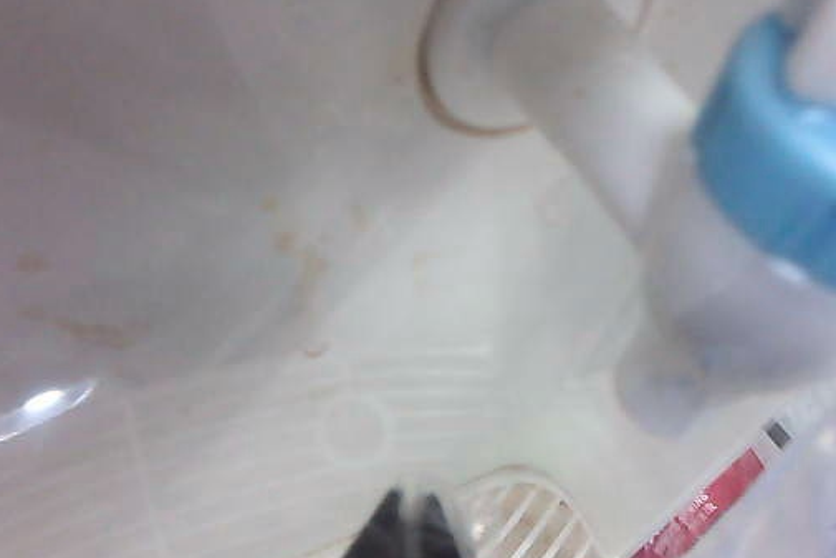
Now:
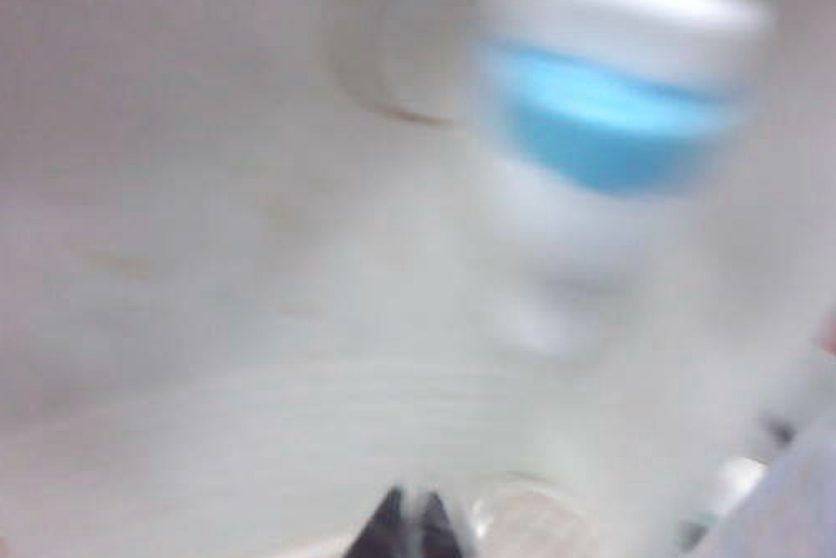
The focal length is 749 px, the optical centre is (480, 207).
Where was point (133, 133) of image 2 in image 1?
[160, 180]
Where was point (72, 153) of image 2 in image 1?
[76, 212]
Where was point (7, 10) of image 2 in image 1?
out of view
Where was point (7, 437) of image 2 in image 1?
out of view
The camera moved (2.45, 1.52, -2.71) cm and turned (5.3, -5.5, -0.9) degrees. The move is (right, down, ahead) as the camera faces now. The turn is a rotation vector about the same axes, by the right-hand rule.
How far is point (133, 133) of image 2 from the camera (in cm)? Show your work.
Same point in image 1: (160, 180)
Lens distortion: small
With the camera's turn undone = (160, 180) rotated by (-5.3, 5.5, 0.9) degrees = (242, 245)
Shift in y = 245 - 133 = 112 px
Pixels from centre = 245 - 207 = 38 px
Depth = (focal length * move down - pixels from centre * move ahead) / shift = (749 * 1.52 - 38 * (-2.71)) / 112 = (1138.48 - (-102.98)) / 112 = 1241.46 / 112 = 11.1 cm
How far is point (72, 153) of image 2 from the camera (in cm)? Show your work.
Same point in image 1: (76, 212)
Lens distortion: small
With the camera's turn undone = (76, 212) rotated by (-5.3, 5.5, 0.9) degrees = (162, 274)
Shift in y = 274 - 153 = 121 px
Pixels from centre = 274 - 207 = 67 px
Depth = (focal length * move down - pixels from centre * move ahead) / shift = (749 * 1.52 - 67 * (-2.71)) / 121 = (1138.48 - (-181.57)) / 121 = 1320.05 / 121 = 10.9 cm
